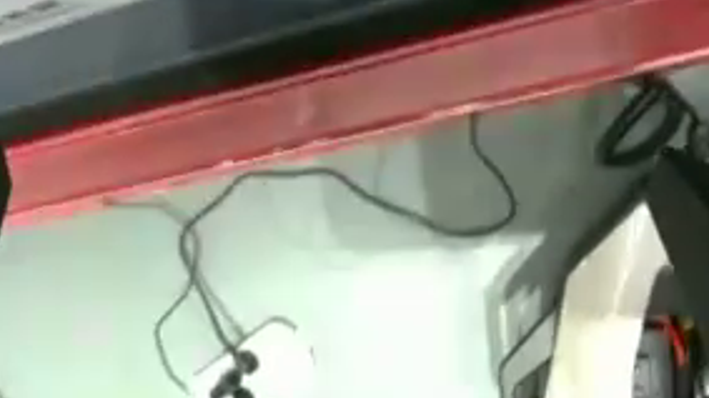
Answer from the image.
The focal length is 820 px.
How much distance lies between point (x=276, y=98) and point (x=529, y=276), point to point in centimetres? Roughly is fine. Return JSON. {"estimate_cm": 93}
does point (x=276, y=199) sit further than 50 centimetres away from the lens
Return JSON. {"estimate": true}
distance camera point (x=467, y=326)
Give it in centimetres. Roughly is fine. Return JSON. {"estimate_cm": 112}
What's the distance to point (x=372, y=266) from the camera position in centimetres? Roughly is fine. Return JSON. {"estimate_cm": 114}
Out of point (x=529, y=276) and point (x=276, y=98), which one is the farther away? Return JSON. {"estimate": "point (x=529, y=276)"}
Tell me the distance from the camera to point (x=18, y=299). Give it in centimetres. Roughly is fine. Return JSON. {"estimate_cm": 122}
